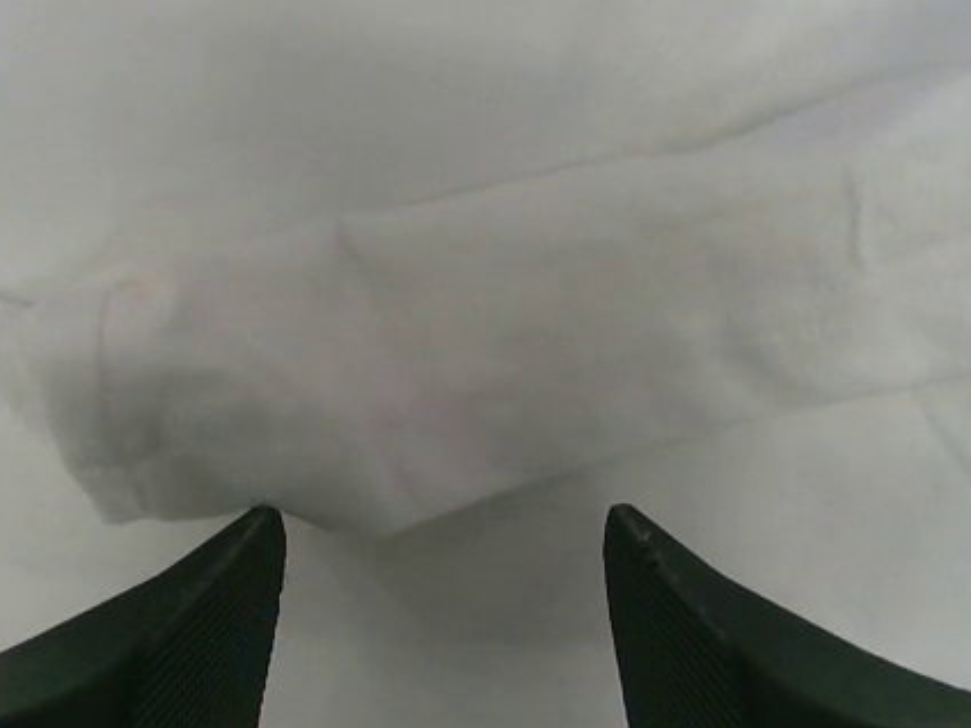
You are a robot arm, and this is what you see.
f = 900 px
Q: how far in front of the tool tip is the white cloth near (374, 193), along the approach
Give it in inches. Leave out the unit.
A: 1.8
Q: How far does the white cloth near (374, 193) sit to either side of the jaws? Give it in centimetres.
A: 1.2 to the left
